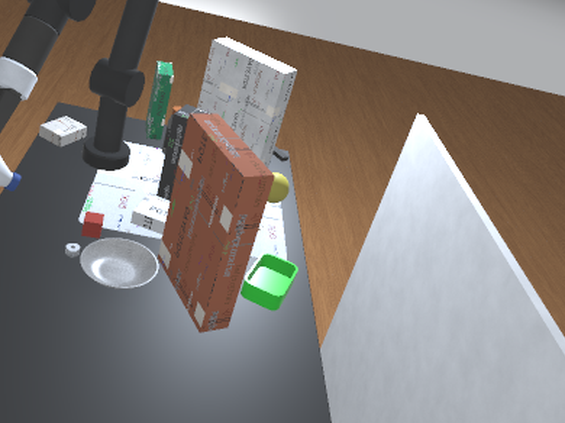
the bowl seen at column 119, row 262 distance to camera = 113.5 centimeters.
depth reading for the box seen at column 63, row 131 = 142.1 centimeters.
closer one (pixel column 275, row 190, pixel column 222, row 281) = Pixel column 222, row 281.
further back: pixel column 216, row 180 or pixel column 122, row 31 = Pixel column 122, row 31.
pixel column 261, row 367 camera depth = 103.1 centimeters.
pixel column 6, row 63 depth estimate = 94.6 centimeters.
